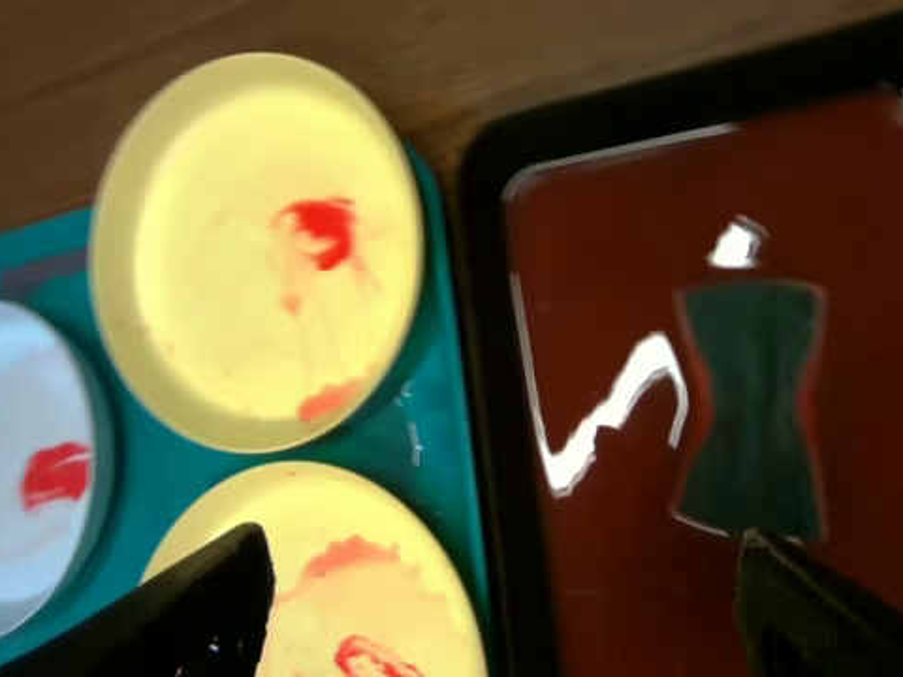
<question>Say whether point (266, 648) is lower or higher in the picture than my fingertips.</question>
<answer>lower</answer>
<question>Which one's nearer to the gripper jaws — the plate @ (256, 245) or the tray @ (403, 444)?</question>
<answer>the tray</answer>
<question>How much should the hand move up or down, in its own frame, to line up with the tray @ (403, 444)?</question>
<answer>9.1 cm down</answer>
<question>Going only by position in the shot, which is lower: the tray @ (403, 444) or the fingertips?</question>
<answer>the fingertips</answer>
